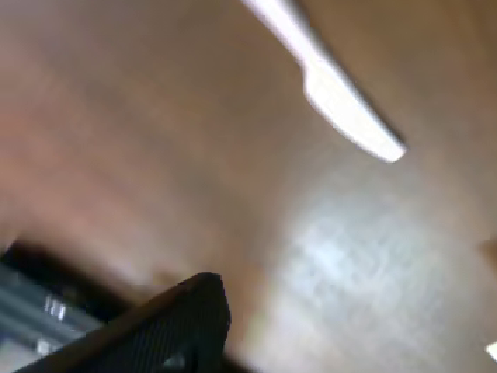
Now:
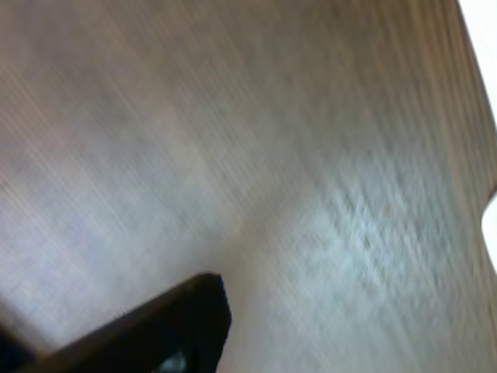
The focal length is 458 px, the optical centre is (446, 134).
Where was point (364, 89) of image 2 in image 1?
[217, 46]
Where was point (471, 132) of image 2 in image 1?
[274, 49]
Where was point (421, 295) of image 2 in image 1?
[304, 155]
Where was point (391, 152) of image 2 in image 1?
[245, 74]
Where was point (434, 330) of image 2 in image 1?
[324, 177]
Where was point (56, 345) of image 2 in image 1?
[123, 284]
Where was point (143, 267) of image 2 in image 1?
[153, 198]
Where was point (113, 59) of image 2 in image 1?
[99, 74]
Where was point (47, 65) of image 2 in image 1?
[69, 89]
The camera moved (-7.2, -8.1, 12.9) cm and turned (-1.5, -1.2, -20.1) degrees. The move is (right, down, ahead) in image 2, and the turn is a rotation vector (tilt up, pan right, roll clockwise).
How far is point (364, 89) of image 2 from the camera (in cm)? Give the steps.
In image 1: (217, 46)
Lens distortion: small
Corrected for the turn = (217, 46) rotated by (1.5, 1.2, 20.1) degrees = (273, -37)
Parallax in y = -37 - 89 = -126 px
Pixels from centre = -37 - 134 = -171 px
Depth = (focal length · move down - pixels from centre · move ahead) / parallax = (458 · (-8.1) - (-171) · 12.9) / (-126) = (-3709.8 - (-2205.9)) / (-126) = -1503.9 / (-126) = 11.9 cm
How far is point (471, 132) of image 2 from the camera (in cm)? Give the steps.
In image 1: (274, 49)
Lens distortion: small
Corrected for the turn = (274, 49) rotated by (1.5, 1.2, 20.1) degrees = (325, -15)
Parallax in y = -15 - 132 = -147 px
Pixels from centre = -15 - 134 = -149 px
Depth = (focal length · move down - pixels from centre · move ahead) / parallax = (458 · (-8.1) - (-149) · 12.9) / (-147) = (-3709.8 - (-1922.1)) / (-147) = -1787.7 / (-147) = 12.2 cm
